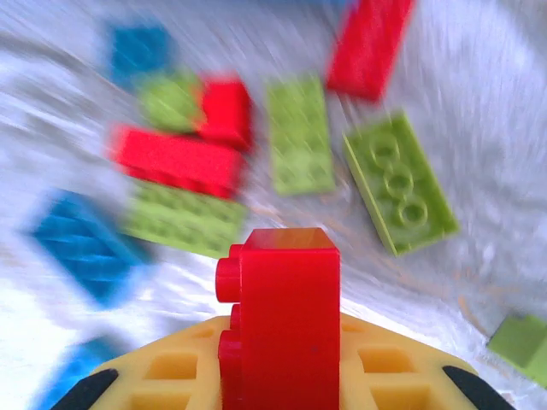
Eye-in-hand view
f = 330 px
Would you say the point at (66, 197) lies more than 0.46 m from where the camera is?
no
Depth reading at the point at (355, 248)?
0.177 m
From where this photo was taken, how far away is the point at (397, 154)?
0.160 m
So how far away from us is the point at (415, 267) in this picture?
0.172 m
